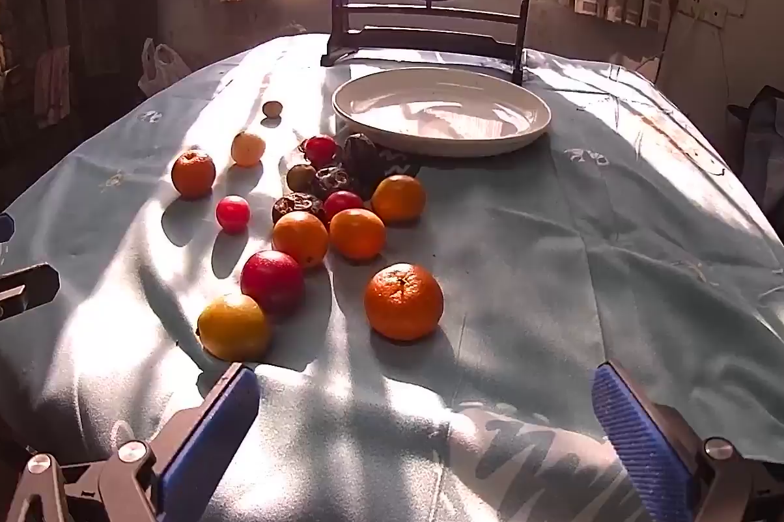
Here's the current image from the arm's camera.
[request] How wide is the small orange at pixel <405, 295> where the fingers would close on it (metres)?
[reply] about 0.044 metres
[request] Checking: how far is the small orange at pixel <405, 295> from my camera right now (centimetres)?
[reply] about 21.7 centimetres
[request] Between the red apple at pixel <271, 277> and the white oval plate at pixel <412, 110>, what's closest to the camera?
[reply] the red apple
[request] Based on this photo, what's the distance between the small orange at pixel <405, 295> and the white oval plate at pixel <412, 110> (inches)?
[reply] about 13.3 inches
